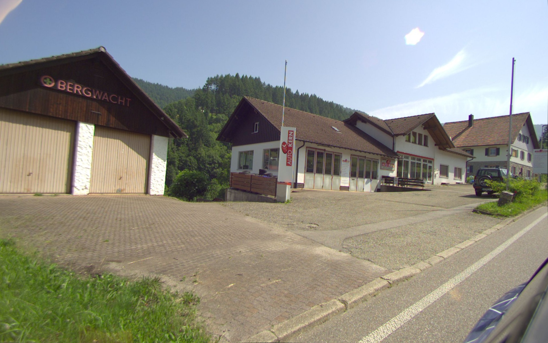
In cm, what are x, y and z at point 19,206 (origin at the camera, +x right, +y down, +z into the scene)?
(-693, 101, 783)

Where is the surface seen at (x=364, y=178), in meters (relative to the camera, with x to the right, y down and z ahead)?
(8.48, 0.87, 25.48)

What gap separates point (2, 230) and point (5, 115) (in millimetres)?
6755

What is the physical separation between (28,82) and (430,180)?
35.2m

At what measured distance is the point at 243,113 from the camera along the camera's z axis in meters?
26.8

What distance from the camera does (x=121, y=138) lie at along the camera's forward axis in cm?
1296

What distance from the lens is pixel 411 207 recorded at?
39.4 feet

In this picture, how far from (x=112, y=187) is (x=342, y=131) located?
21187 mm

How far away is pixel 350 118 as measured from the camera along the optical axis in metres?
32.1

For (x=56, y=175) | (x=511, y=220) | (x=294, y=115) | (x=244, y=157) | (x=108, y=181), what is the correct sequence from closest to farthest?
(x=511, y=220)
(x=56, y=175)
(x=108, y=181)
(x=294, y=115)
(x=244, y=157)

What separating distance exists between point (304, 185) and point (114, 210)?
15.0m

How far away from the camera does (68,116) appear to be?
11060 millimetres

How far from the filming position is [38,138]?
10499 millimetres

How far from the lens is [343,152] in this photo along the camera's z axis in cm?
2393

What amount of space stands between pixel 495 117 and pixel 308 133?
49080mm

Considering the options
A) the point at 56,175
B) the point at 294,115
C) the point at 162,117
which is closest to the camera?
the point at 56,175

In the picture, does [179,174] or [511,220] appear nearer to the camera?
[511,220]

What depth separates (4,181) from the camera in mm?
9778

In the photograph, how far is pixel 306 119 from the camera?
26.2m

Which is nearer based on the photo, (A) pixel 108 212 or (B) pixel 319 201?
(A) pixel 108 212

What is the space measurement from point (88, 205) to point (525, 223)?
42.9 feet

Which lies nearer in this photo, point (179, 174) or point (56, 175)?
point (56, 175)

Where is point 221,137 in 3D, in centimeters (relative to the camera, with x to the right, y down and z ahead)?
(-502, -299, 2899)
